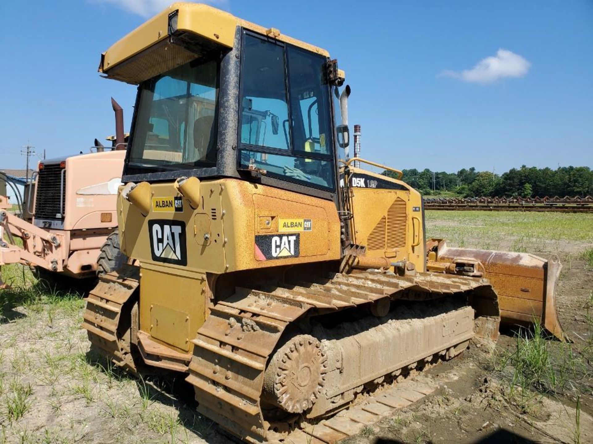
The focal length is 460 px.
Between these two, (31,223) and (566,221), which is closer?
(31,223)

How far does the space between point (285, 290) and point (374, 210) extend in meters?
1.81

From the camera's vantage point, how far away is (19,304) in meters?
7.28

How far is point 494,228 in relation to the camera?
20.4m

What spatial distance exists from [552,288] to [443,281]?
1.83m

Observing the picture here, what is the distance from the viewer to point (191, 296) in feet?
11.7

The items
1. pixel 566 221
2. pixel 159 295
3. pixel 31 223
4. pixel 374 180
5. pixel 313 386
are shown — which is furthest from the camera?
pixel 566 221

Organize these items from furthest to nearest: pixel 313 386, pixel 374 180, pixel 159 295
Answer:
pixel 374 180 → pixel 159 295 → pixel 313 386

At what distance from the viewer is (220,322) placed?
3.25 metres

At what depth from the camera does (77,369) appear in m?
4.66

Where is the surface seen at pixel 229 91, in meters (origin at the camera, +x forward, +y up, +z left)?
(3.29, 0.93, 0.48)

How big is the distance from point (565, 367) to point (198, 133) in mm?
4273

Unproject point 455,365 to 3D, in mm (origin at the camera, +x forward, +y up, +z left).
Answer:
(5090, -1595, -1759)

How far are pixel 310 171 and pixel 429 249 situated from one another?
3.65m

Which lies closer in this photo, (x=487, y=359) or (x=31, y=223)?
(x=487, y=359)

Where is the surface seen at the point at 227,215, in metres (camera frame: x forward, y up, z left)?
(3.14, 0.05, 0.47)

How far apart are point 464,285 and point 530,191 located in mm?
80581

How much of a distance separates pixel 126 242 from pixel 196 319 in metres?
1.22

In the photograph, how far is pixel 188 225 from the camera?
3.50 metres

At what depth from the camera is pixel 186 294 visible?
11.8 feet

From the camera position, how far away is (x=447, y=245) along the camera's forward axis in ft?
44.3

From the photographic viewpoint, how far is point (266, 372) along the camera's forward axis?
3.05 meters

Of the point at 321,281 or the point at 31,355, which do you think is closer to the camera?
the point at 321,281
